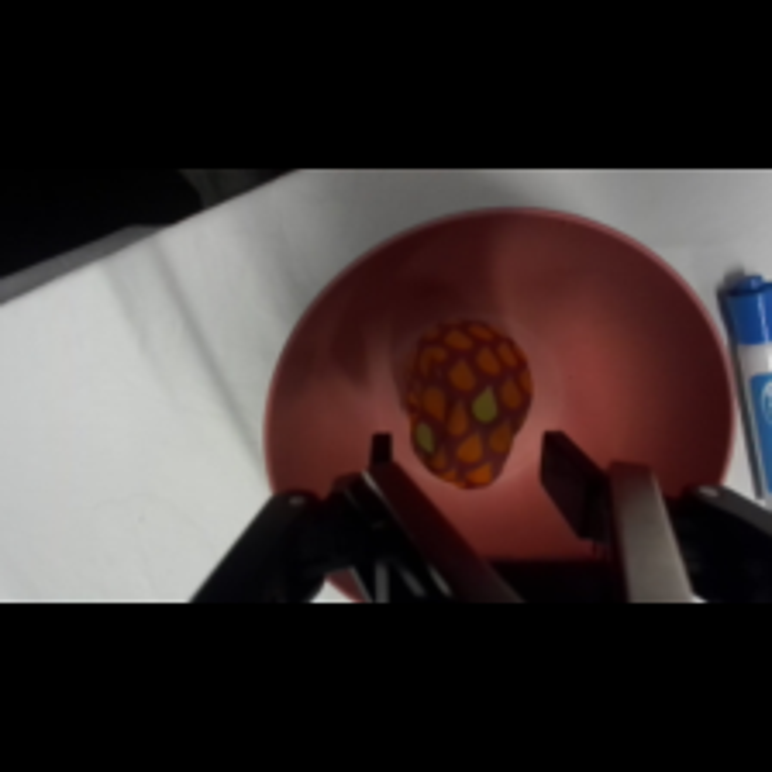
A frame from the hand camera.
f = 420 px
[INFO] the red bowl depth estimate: 18 cm
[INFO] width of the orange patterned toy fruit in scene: 5 cm
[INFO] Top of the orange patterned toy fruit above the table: 6 cm
